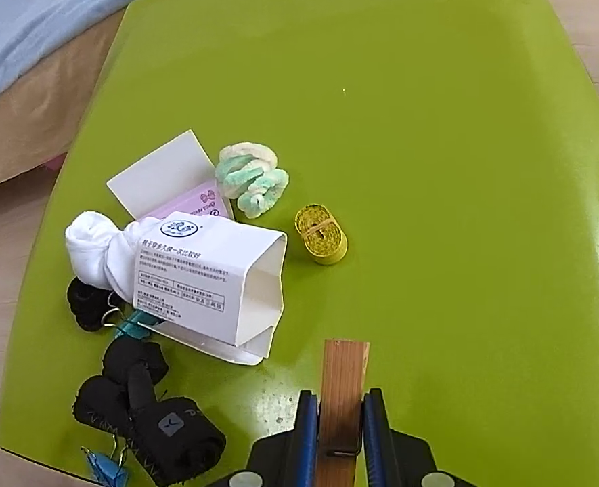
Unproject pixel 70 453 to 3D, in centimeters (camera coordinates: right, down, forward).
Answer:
(-14.6, 12.3, 20.6)

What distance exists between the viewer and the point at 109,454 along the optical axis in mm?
197

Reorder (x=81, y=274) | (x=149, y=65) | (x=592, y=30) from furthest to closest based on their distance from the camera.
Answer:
(x=592, y=30) > (x=149, y=65) > (x=81, y=274)

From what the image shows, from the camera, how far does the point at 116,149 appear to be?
320 millimetres

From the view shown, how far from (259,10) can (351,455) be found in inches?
14.95

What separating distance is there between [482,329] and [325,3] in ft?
0.985

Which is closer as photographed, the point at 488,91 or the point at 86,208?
the point at 488,91

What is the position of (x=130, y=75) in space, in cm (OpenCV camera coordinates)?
(-17.3, -17.5, 37.8)

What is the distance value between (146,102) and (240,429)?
284mm

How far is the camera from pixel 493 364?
0.158 metres

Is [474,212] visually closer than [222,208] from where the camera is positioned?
Yes

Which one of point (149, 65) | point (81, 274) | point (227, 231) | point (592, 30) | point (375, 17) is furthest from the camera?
point (592, 30)

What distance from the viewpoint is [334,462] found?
106mm

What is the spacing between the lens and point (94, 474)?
19.2cm

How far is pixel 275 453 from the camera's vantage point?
8.6cm

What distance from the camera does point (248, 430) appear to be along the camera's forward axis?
0.179 m

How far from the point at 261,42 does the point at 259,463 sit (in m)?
0.324

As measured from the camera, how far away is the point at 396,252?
0.646 feet

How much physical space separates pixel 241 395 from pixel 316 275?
0.069 m

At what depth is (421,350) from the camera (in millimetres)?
172

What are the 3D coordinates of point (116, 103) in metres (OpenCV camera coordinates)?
(-0.175, -0.138, 0.359)

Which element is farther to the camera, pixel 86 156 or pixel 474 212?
pixel 86 156

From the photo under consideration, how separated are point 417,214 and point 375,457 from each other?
144 mm
